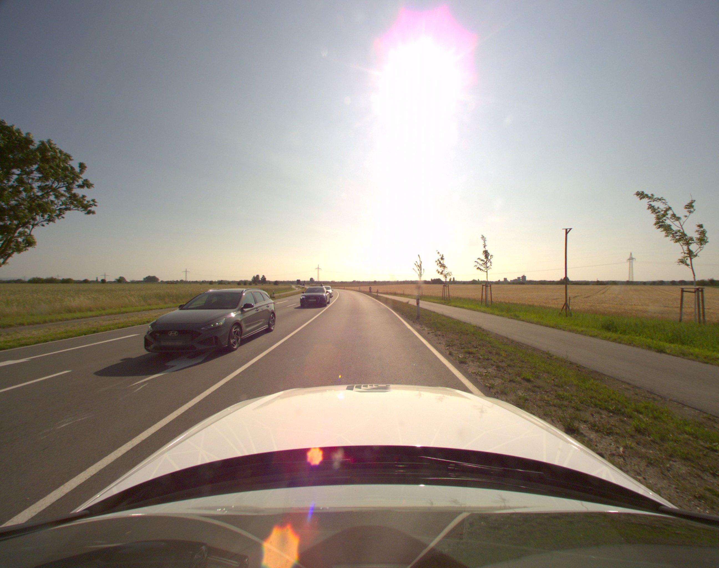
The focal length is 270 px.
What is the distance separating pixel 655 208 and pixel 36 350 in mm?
22516

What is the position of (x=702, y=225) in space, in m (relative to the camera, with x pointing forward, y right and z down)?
(11.56, 14.52, -2.42)

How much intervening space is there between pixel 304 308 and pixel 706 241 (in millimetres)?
20054

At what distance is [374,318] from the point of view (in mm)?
11935

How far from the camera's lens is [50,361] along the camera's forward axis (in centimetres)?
579

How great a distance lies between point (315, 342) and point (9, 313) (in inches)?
734

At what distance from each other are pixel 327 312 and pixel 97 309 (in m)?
17.4

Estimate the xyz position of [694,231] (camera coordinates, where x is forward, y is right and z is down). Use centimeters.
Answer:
(1164, 1427, -217)

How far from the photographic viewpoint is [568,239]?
1359cm

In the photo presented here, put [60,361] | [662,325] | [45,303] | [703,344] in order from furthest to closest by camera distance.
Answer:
[45,303]
[662,325]
[703,344]
[60,361]

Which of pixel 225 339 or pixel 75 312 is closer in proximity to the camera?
pixel 225 339

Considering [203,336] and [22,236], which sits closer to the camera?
[203,336]

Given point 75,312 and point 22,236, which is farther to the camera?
point 75,312

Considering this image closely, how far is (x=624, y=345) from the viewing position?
7.47 meters

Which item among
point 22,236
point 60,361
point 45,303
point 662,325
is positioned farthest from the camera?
point 45,303

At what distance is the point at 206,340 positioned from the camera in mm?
5901

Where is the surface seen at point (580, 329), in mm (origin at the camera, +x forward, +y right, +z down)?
(9724, 7820, 1679)

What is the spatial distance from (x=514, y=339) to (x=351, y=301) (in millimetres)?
17686

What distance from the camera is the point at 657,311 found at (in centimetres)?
1708

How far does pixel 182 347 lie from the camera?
585 cm

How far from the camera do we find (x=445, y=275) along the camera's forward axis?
31867 mm

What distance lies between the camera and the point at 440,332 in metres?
8.29

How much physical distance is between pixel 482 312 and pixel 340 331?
34.7 feet
